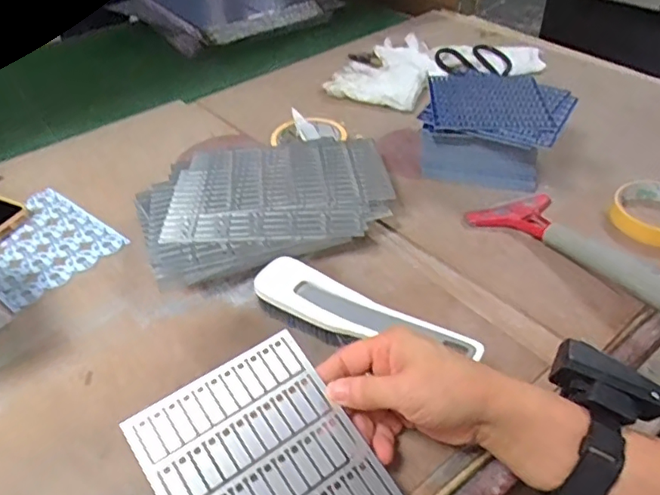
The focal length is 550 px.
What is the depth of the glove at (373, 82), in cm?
83.9
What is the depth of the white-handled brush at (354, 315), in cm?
45.3
